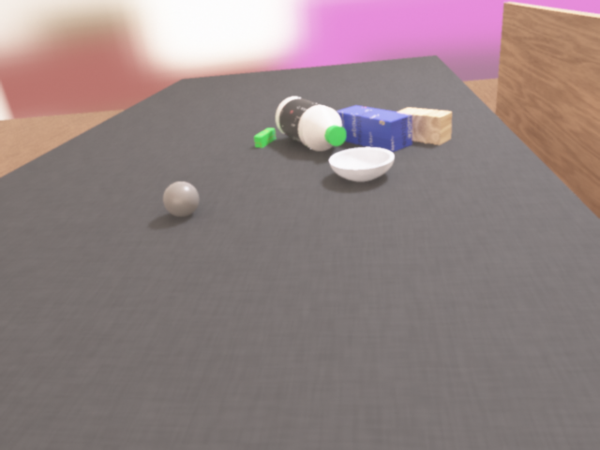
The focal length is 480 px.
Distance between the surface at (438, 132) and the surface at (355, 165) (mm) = 156
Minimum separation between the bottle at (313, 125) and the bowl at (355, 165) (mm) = 47
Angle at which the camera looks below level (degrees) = 26
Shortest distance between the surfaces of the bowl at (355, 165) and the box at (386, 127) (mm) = 58
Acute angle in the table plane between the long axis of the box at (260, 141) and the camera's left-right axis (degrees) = 66
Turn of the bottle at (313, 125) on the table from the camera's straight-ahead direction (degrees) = 21
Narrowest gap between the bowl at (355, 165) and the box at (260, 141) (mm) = 193
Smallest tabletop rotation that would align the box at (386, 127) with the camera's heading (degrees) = 34
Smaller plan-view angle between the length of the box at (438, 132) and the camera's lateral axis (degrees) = 44
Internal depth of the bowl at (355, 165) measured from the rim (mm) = 22
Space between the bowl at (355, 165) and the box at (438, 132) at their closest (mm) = 121
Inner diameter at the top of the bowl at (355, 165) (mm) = 76
